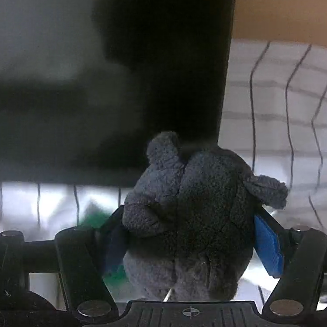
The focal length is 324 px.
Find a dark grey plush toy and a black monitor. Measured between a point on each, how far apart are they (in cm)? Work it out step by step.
Dark grey plush toy: pixel (193, 218), depth ≈ 11.7 cm
Black monitor: pixel (37, 0), depth ≈ 15.7 cm
Difference across the image ≈ 13.7 cm
Depth difference = 15.7 − 11.7 = 4.0 cm
Straight-line distance = √(difference across the image² + depth difference²) = √(13.7² + 4.0²) = 14.3 cm
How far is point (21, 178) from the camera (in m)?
0.224
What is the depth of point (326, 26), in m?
0.335
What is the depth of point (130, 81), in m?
0.191
